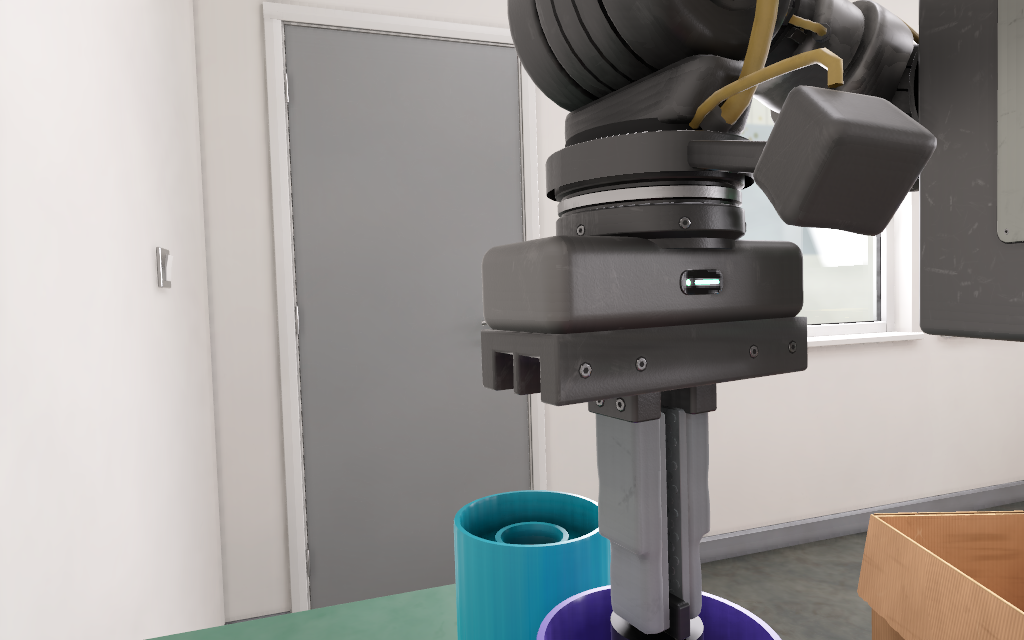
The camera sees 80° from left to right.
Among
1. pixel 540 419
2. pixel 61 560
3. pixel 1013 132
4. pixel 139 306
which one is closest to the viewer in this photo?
pixel 1013 132

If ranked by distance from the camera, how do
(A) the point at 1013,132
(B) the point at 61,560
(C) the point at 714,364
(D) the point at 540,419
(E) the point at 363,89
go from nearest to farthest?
(C) the point at 714,364 → (A) the point at 1013,132 → (B) the point at 61,560 → (E) the point at 363,89 → (D) the point at 540,419

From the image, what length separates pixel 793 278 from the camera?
0.215 meters

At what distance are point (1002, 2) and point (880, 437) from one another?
2841 millimetres

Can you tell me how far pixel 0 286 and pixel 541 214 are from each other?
174.2 cm

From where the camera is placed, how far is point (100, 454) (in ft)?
2.977

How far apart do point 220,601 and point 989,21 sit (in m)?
2.180

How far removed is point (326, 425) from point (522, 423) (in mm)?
687

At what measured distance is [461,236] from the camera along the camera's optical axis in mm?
2131

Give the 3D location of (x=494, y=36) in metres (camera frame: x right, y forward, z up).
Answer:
(-0.061, 2.130, 0.993)

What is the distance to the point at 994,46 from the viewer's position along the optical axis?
38.6 centimetres

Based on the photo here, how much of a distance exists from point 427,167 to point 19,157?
1.459 m

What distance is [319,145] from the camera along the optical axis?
197.6 centimetres

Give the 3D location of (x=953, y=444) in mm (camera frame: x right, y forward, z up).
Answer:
(2108, 2902, -594)

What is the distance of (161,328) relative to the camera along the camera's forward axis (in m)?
1.300

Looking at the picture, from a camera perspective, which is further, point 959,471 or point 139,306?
point 959,471

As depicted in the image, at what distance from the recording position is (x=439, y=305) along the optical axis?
83.26 inches

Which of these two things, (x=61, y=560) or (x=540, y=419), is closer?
(x=61, y=560)

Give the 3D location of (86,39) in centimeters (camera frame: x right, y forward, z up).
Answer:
(-64.8, 92.6, 42.7)

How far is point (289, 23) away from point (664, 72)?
2093 mm

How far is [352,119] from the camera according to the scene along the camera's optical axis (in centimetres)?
200.5

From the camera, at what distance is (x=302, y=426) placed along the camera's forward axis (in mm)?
2027

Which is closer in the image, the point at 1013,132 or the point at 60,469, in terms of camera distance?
the point at 1013,132
